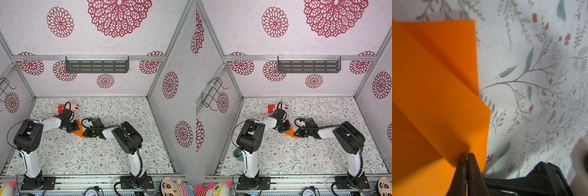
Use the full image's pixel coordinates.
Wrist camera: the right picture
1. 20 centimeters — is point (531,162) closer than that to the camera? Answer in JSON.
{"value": false}
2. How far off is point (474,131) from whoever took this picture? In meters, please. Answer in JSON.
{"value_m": 0.100}
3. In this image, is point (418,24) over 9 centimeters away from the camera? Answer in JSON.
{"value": false}
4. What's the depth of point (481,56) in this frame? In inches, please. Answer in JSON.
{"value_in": 3.5}
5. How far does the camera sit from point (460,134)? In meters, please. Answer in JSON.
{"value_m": 0.089}
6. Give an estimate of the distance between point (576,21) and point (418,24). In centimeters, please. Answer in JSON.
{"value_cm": 22.3}
